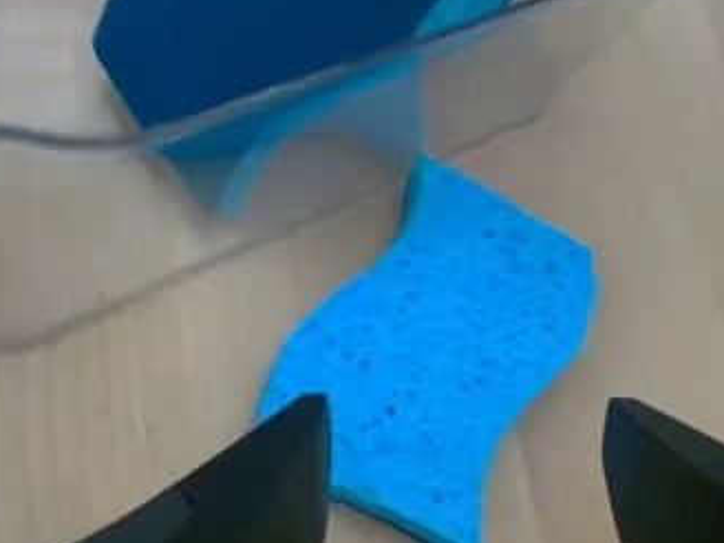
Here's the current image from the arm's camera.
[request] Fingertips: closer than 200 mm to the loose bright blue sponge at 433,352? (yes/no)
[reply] Yes.
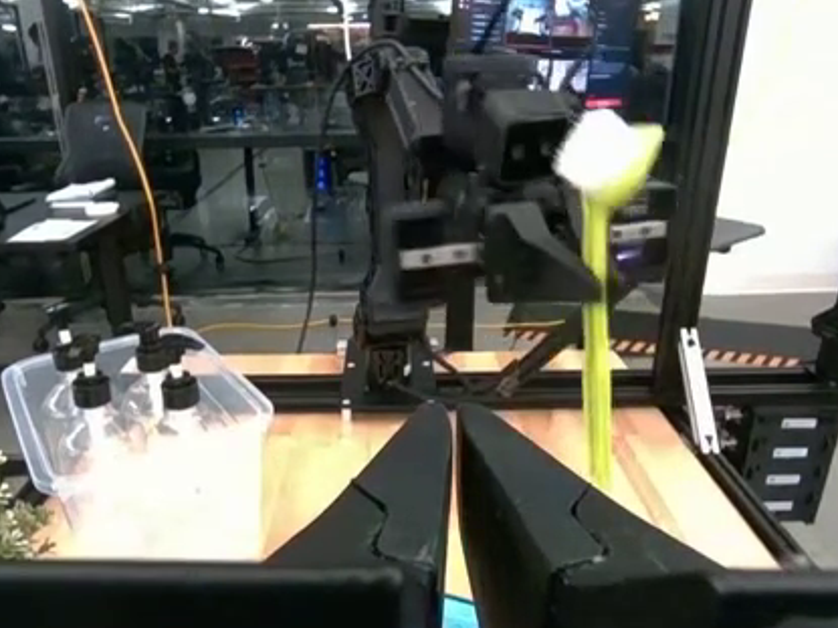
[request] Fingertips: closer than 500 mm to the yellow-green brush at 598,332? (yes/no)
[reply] Yes.
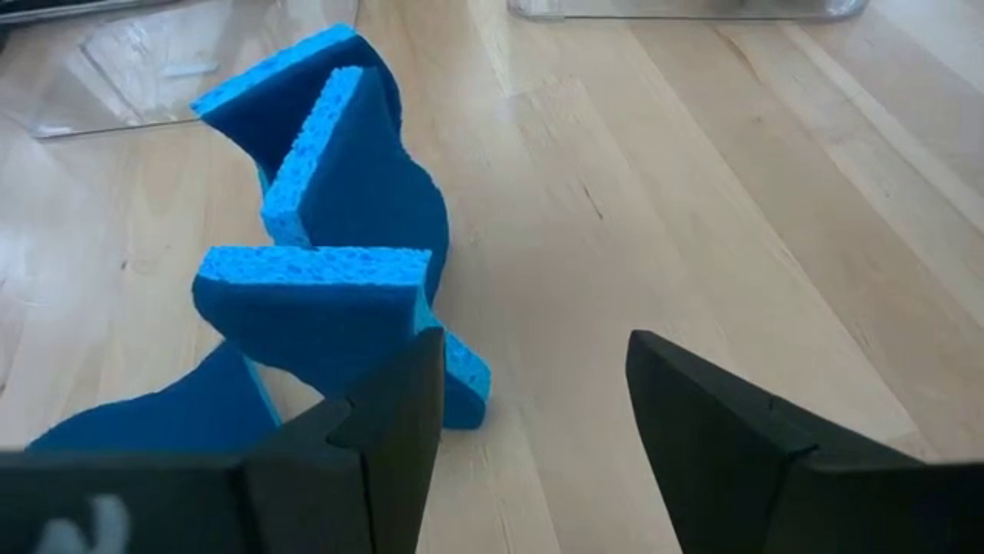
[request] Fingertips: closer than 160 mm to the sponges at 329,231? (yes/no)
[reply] Yes.
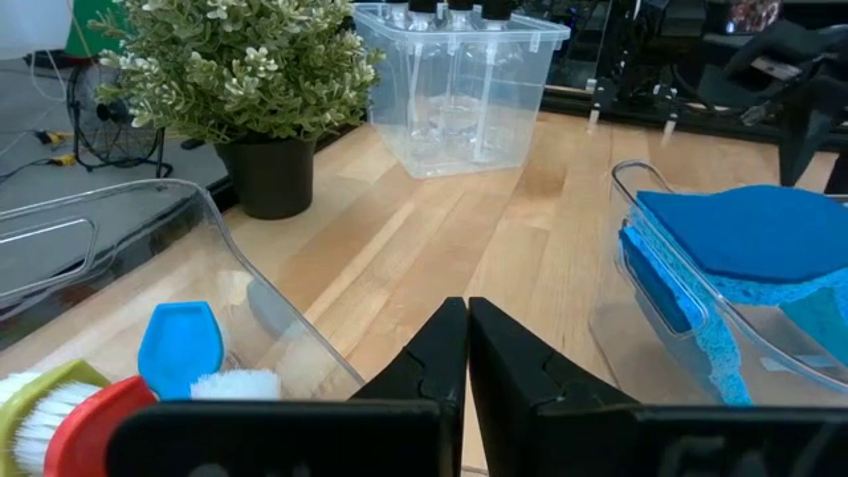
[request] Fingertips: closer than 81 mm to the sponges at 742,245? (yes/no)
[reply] No.
